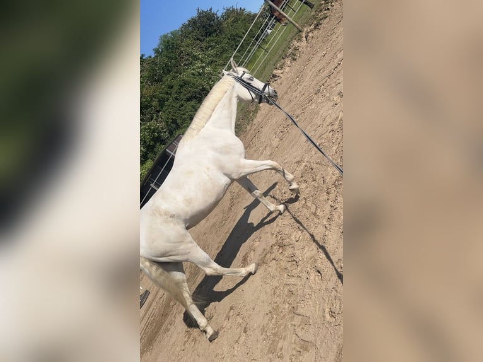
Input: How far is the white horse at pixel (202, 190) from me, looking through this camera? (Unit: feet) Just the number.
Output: 9.0
